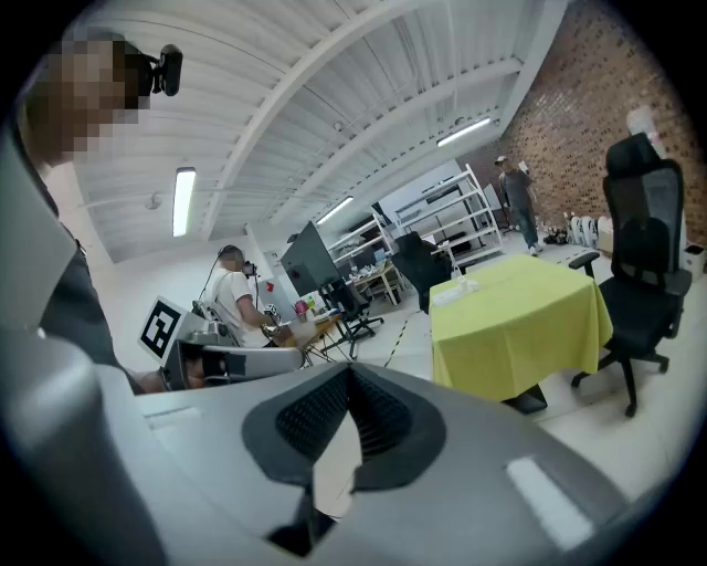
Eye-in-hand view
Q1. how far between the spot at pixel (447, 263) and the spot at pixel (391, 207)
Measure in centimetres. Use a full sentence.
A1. A string stretched from the spot at pixel (447, 263) to the spot at pixel (391, 207) would measure 465.3 centimetres.

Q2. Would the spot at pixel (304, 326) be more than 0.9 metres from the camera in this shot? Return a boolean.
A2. True

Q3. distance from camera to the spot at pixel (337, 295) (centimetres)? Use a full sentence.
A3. The z-distance from the camera to the spot at pixel (337, 295) is 244.9 centimetres.

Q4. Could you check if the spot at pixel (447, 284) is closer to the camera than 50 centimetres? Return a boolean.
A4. False

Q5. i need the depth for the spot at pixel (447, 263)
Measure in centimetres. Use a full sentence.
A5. The spot at pixel (447, 263) has a depth from the camera of 242.2 centimetres.

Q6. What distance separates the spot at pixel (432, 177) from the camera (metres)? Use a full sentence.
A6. The distance from the camera to the spot at pixel (432, 177) is 5.196 metres.

